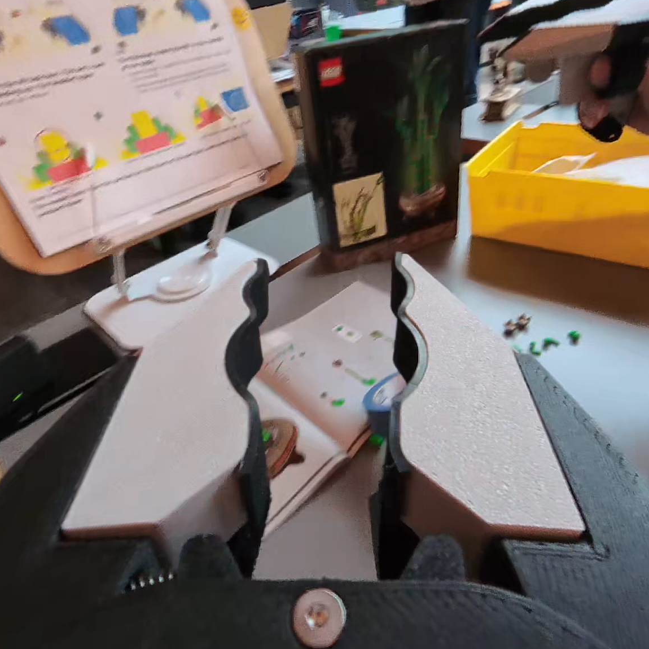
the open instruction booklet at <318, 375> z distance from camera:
0.451 m
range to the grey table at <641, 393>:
0.393 m
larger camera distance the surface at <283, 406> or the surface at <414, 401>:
the surface at <283, 406>
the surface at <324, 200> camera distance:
0.543 m
